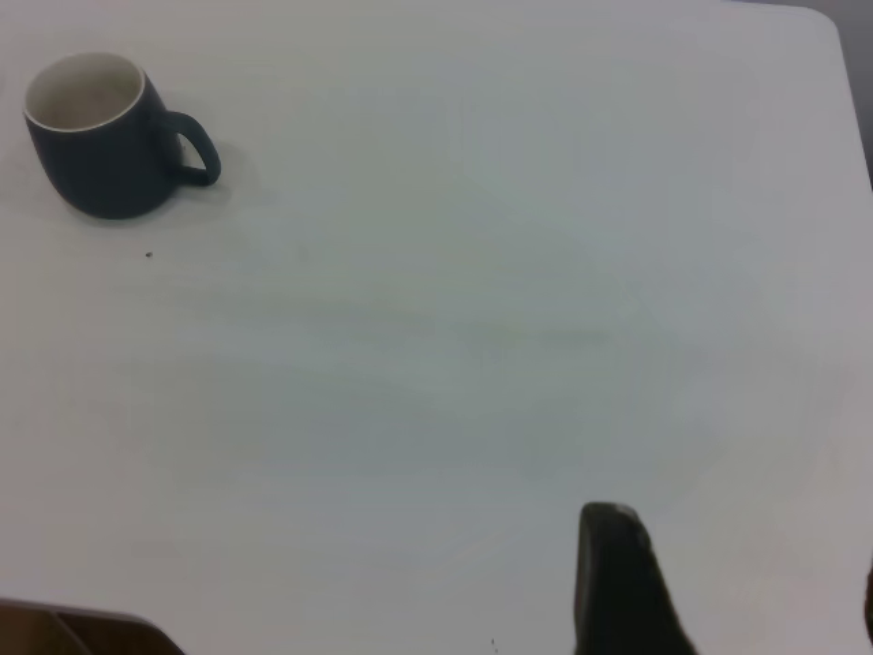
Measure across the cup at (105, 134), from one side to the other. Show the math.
Real span ≈ 8.8 cm
Opposite edges: (42, 162), (165, 109)
Apparent span = √((165 − 42)² + (162 − 109)²) = 134 px
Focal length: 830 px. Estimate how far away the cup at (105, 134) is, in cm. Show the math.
Distance from the camera = focal length × real span ÷ apparent span = 830 × 8.8 ÷ 134 = 54.5 cm
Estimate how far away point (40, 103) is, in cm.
56.0
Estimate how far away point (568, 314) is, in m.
0.558
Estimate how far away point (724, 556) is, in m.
0.468
